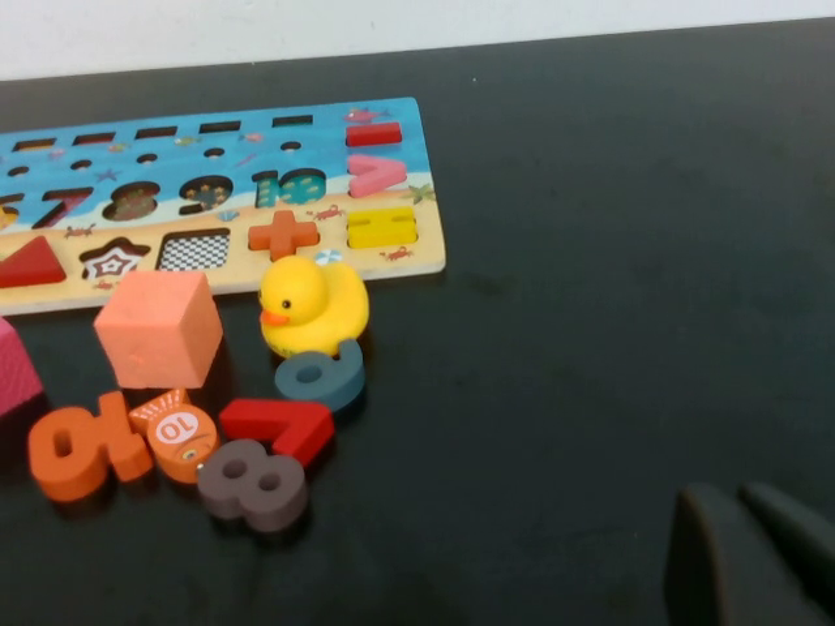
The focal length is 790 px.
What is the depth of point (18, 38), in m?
0.54
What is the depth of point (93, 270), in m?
0.37
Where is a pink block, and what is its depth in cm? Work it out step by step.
Position in the image: (375, 172)
Endpoints: (356, 175), (406, 175)
Size in pixels = 406 - 356 = 50 px
Physical size ~ 2.6 cm
Distance = focal length * physical size / size in pixels = 790 * 2.6 / 50 = 41.1 cm
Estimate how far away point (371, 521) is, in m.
0.25
